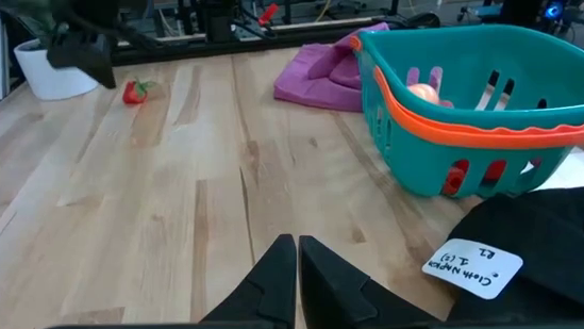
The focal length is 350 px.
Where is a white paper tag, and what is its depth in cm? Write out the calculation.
Position in the image: (470, 264)
Edges: (438, 249), (509, 281)
Apparent span = sqrt((509 - 438)**2 + (281 - 249)**2) = 78 px
Real span ~ 4.7 cm
Distance from the camera = focal length * real span / apparent span = 350 * 4.7 / 78 = 21.1 cm
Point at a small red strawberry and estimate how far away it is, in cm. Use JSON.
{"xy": [135, 95], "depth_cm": 50.0}
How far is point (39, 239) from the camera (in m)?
0.286
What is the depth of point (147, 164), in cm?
36.9
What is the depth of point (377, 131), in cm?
33.9
